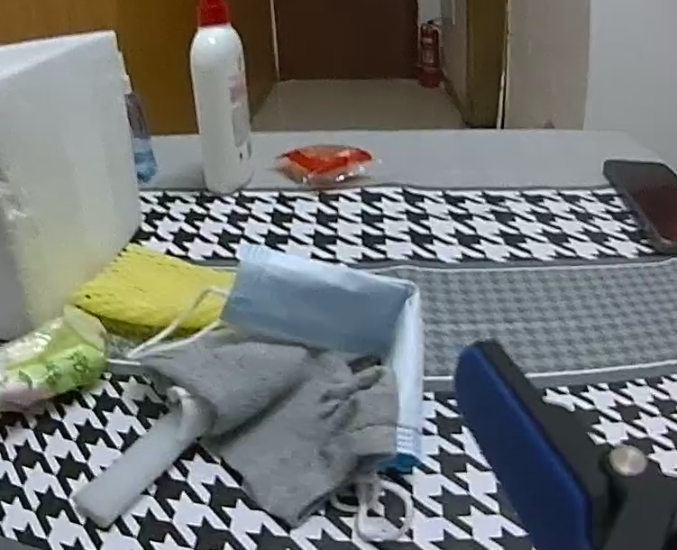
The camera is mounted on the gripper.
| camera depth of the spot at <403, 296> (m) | 0.265 |
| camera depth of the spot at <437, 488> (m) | 0.221 |
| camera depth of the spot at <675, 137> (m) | 1.280 |
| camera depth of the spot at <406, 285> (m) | 0.264 |
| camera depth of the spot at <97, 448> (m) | 0.233 |
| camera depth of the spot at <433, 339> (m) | 0.304 |
